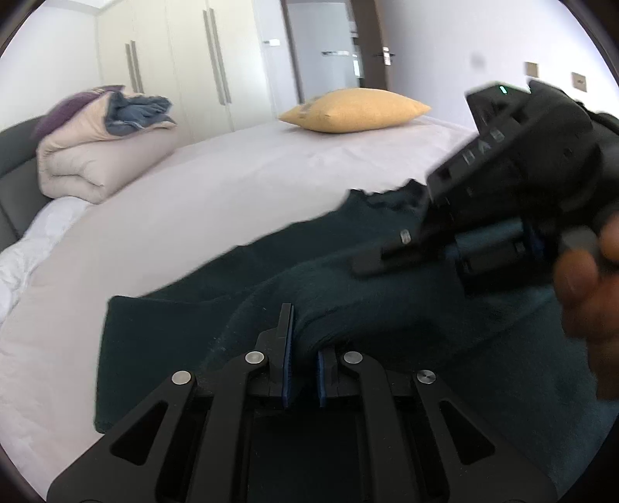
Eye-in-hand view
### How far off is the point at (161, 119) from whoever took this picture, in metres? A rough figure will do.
0.99

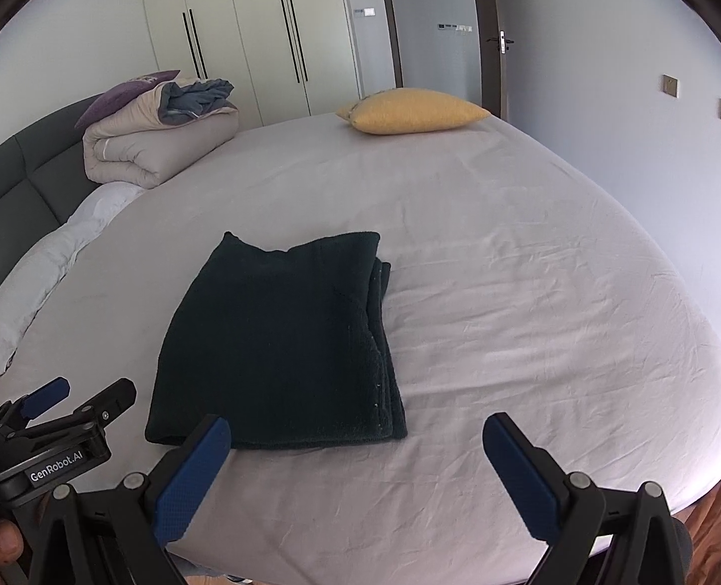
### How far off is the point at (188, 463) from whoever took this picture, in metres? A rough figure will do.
0.07

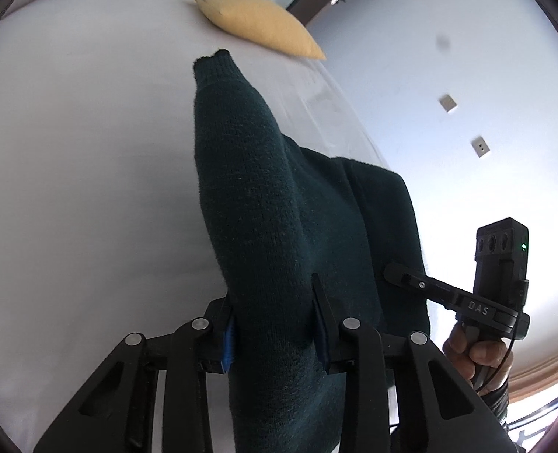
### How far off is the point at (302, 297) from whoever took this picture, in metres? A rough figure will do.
0.10

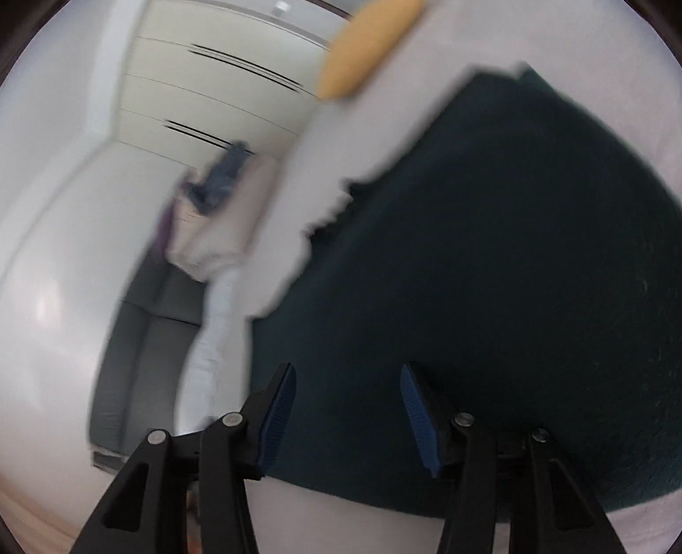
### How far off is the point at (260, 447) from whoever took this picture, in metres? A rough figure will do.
0.06

